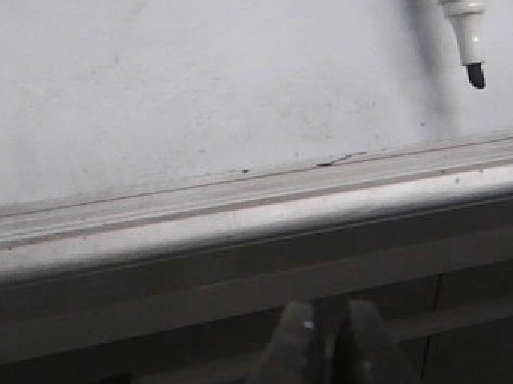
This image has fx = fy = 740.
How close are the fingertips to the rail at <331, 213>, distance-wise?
0.089 m

